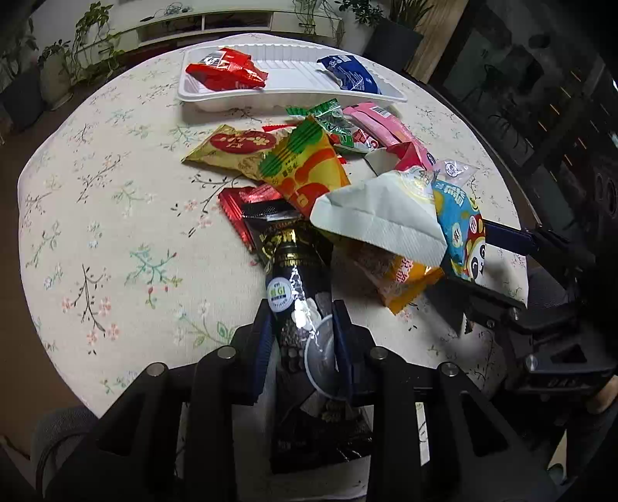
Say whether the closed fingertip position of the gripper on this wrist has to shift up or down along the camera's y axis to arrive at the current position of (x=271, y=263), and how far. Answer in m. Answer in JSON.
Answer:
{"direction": "up", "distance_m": 0.027}

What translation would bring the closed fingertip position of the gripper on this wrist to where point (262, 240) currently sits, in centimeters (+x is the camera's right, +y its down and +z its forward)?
(-2.1, -3.9, 0.2)

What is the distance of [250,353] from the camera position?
7.8 centimetres

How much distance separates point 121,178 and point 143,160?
0.03 metres

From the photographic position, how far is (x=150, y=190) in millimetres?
168

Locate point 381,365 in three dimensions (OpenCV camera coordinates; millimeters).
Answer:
(26, 39, 70)

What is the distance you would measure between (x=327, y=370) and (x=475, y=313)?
10.4cm

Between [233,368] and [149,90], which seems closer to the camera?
[233,368]

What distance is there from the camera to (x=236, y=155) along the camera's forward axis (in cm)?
17.0

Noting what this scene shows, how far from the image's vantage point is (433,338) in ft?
0.50

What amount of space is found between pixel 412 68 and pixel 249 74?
275.6 cm

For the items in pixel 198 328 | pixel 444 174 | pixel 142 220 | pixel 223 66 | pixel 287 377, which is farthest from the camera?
pixel 444 174

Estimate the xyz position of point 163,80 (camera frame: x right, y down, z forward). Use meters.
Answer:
(-0.217, -0.266, 0.260)

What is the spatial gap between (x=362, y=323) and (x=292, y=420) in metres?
0.08

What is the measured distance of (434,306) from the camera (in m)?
0.17

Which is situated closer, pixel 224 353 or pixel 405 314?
pixel 224 353

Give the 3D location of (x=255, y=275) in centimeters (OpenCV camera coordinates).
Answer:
(-3.1, 1.8, 15.5)

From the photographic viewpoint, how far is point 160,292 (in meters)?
0.14

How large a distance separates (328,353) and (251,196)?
0.12 meters

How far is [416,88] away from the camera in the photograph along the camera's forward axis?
42.5 cm

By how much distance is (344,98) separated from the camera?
25.5cm

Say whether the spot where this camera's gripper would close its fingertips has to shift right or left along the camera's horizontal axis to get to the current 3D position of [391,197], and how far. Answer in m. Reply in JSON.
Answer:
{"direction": "right", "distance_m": 0.035}

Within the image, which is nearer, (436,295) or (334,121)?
(436,295)

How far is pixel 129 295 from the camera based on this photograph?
12.8 cm

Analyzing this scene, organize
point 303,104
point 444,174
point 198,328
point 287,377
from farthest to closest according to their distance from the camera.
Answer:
point 303,104 → point 444,174 → point 198,328 → point 287,377

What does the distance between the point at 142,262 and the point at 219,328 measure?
7.3 centimetres

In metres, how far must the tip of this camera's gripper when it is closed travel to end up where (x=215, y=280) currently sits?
0.06
